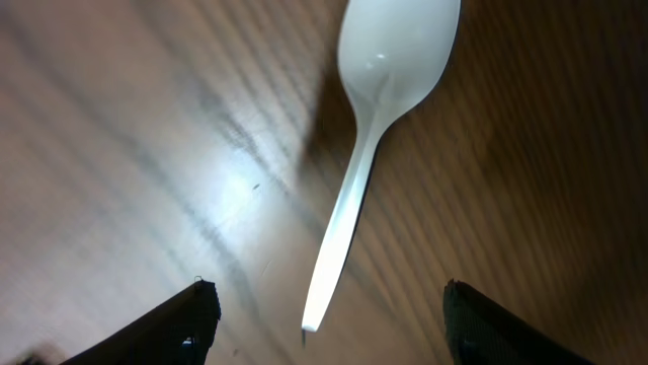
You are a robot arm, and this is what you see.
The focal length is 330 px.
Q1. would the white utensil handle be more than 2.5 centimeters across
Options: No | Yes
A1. No

